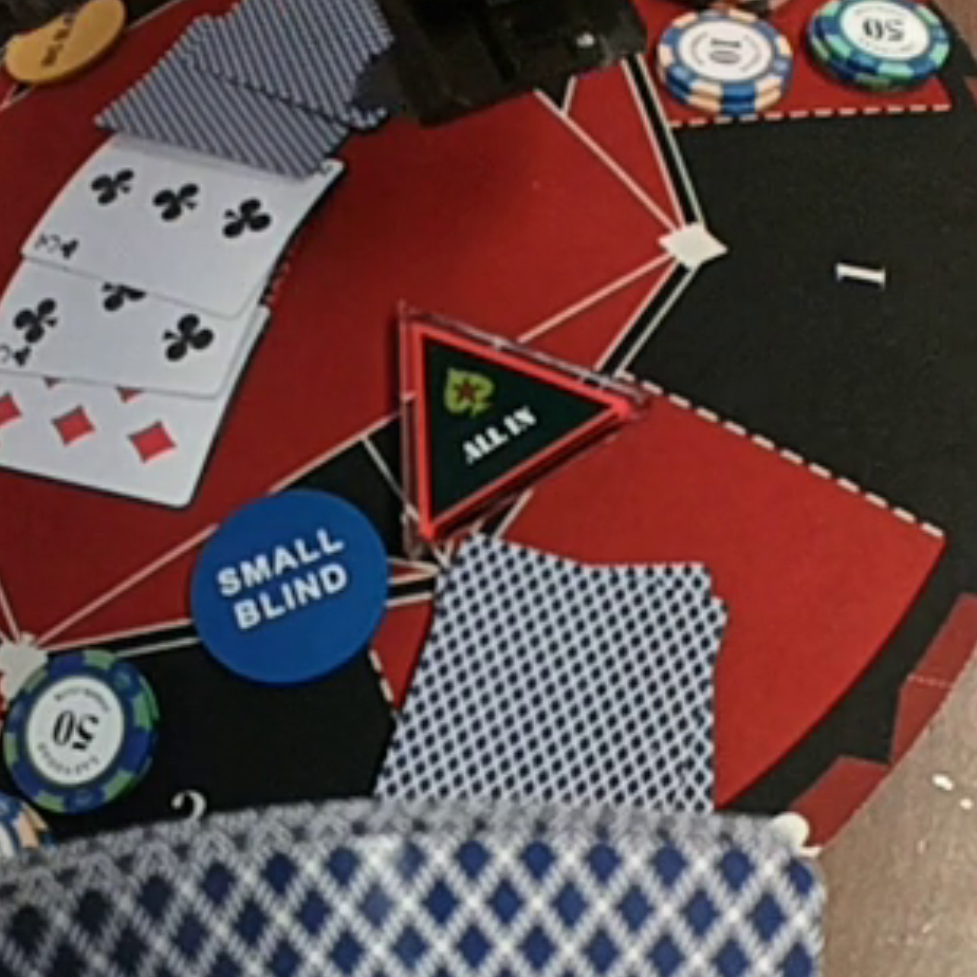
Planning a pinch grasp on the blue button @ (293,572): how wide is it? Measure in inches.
Probably around 2 in.

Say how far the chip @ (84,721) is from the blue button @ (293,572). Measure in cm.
6 cm

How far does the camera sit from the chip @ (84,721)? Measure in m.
The chip @ (84,721) sits about 0.25 m away.

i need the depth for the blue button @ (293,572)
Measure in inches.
10 in from the camera.

